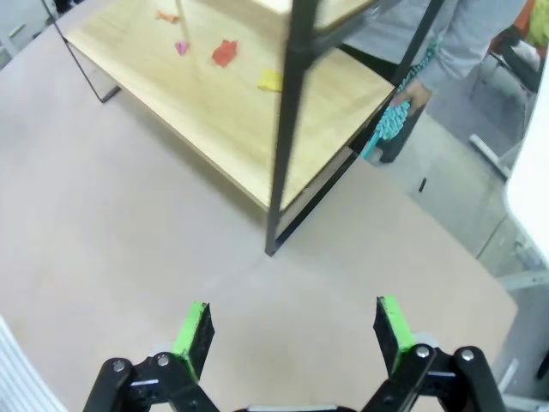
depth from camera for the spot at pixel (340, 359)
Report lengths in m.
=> Somewhere near 0.356 metres.
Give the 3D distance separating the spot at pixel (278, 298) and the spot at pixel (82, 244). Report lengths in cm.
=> Approximately 30.5 centimetres.
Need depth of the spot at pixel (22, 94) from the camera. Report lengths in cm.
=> 53.9 centimetres, roughly.
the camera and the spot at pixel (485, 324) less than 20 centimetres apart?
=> no
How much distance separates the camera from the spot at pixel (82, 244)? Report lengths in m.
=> 0.423 metres, roughly.
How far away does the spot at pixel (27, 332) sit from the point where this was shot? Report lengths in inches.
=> Roughly 15.2 inches.
